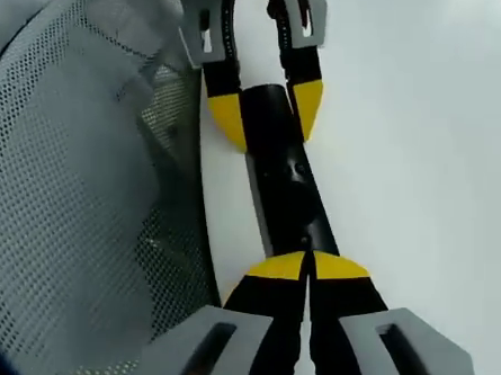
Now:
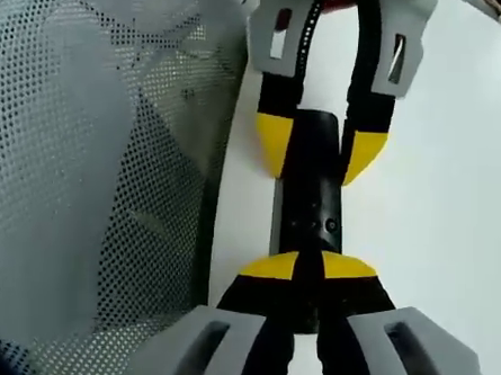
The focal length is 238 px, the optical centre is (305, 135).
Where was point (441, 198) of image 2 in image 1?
[406, 128]
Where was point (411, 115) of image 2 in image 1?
[355, 68]
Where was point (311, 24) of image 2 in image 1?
[226, 14]
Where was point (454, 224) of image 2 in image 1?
[427, 147]
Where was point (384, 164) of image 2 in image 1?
[338, 114]
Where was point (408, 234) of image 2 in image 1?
[380, 167]
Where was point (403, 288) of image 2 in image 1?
[394, 218]
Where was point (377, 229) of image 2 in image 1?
[347, 169]
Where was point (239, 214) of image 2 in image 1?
[220, 191]
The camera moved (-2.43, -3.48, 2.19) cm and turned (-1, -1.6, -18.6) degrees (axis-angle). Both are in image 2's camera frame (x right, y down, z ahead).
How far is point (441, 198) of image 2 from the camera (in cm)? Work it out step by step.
Same point in image 1: (406, 128)
Lens distortion: too large to triangulate
Depth by eye ≈ 17.8 cm
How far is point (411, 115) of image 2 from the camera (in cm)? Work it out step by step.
Same point in image 1: (355, 68)
Lens distortion: too large to triangulate
Depth by eye ≈ 22.1 cm
